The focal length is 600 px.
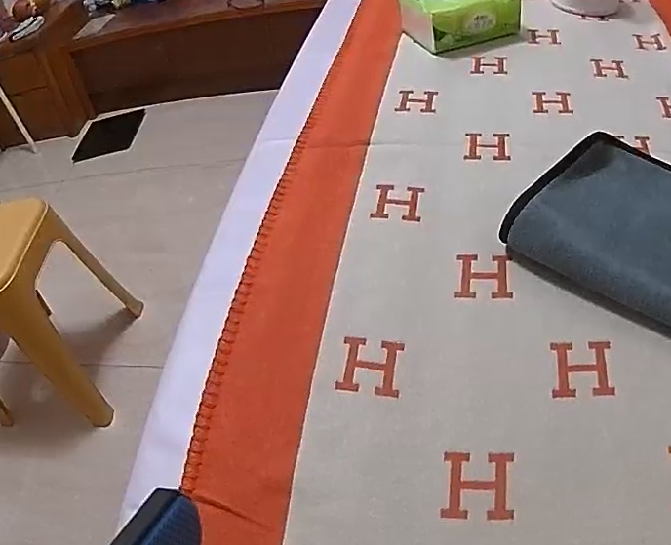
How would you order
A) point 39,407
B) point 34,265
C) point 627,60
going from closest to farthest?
1. point 627,60
2. point 34,265
3. point 39,407

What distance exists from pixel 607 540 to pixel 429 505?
0.111 metres

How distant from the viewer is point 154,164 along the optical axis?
6.562ft

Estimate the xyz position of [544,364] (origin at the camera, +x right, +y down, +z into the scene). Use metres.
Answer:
(0.145, 0.063, 0.395)

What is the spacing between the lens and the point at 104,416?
1328mm

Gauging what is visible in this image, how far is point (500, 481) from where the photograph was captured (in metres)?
0.344

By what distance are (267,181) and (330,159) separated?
0.066 metres

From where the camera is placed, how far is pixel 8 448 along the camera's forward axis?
1.337 m

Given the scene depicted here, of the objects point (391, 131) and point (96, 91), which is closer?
point (391, 131)

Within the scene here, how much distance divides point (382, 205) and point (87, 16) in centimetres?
232.8

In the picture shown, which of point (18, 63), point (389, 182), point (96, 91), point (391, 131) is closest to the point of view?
point (389, 182)

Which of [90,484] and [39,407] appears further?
[39,407]

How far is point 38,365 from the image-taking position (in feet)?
3.924

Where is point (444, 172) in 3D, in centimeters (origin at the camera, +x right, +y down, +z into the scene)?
(10.0, -9.5, 55.4)

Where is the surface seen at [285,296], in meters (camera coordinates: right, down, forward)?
(-0.040, 0.019, 0.479)

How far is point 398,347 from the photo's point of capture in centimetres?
42.7

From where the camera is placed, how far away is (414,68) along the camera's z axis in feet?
2.297

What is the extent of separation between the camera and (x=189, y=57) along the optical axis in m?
2.119

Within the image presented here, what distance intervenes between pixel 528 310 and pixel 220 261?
263 millimetres

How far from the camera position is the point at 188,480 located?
1.254 ft

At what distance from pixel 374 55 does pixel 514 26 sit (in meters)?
0.189

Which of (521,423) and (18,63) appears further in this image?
(18,63)

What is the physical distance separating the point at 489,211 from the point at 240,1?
1.800 meters
